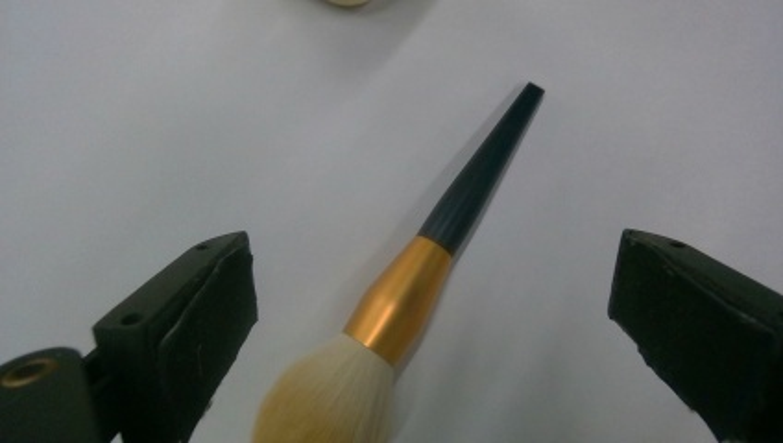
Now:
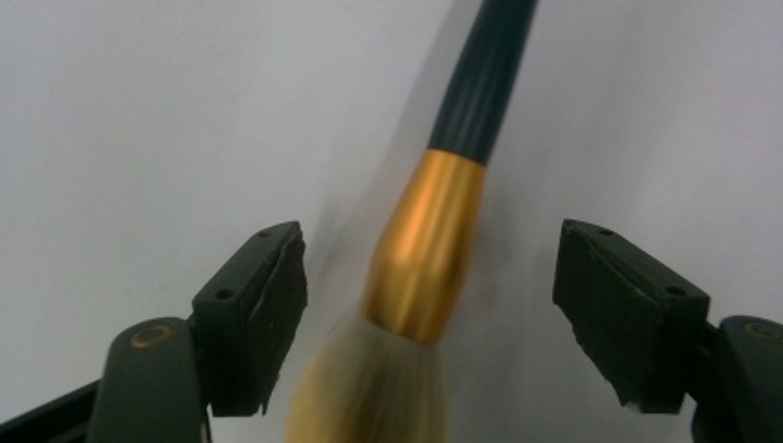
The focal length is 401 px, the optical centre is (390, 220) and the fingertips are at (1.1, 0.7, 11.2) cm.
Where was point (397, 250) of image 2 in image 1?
[381, 290]
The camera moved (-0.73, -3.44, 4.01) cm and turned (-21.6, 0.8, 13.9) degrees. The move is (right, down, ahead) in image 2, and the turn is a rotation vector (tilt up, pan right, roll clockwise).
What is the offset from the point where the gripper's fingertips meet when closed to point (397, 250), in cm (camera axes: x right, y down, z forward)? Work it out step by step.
In image 1: (381, 290)
Lens distortion: small
Without the rotation = (381, 290) rotated by (21.6, -0.8, -13.9) degrees = (374, 139)
Parallax in y = 139 - 250 = -111 px
Pixels from centre = 139 - 220 = -81 px
Depth = (focal length · move down - pixels from centre · move ahead) / parallax = (401 · (-3.44) - (-81) · 4.01) / (-111) = (-1379.44 - (-324.81)) / (-111) = -1054.63 / (-111) = 9.5 cm
Right of the camera = (x - centre x) · depth / focal length = (397 - 390) · 9.5 / 401 = 0.2 cm
Down from the camera = (y - centre y) · depth / focal length = (250 - 220) · 9.5 / 401 = 0.7 cm
Offset = (right, down, depth) - fingertips = (0.2, 0.7, 9.5) - (1.1, 0.7, 11.2) = (-0.9, 0.0, -1.7) cm
Would closing now pinch that exact spot? yes
